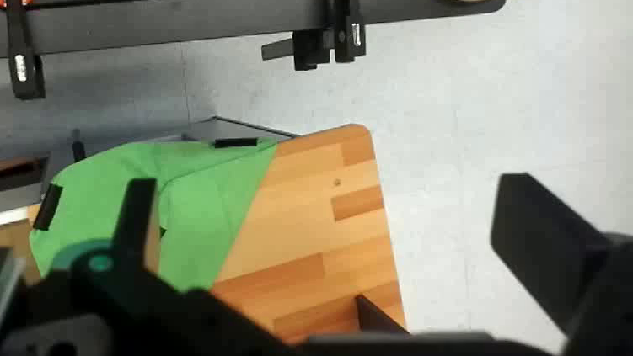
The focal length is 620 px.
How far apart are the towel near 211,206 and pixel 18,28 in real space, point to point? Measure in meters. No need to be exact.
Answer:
approx. 0.27 meters
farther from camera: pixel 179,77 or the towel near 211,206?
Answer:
pixel 179,77
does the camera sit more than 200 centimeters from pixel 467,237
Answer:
no
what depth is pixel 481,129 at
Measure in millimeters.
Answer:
approx. 1458 millimeters
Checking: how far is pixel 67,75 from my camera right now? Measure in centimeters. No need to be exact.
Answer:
approx. 113 centimeters
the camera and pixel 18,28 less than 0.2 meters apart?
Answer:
no
